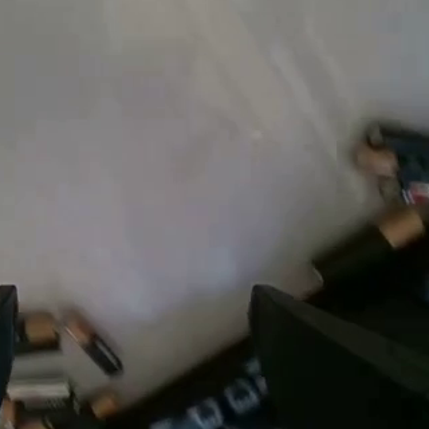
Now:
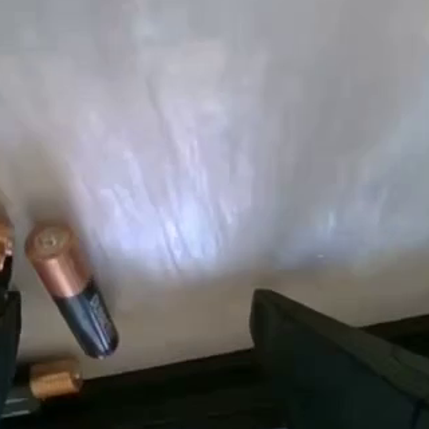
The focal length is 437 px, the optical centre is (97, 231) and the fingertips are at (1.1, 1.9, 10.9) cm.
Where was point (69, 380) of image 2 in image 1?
[108, 399]
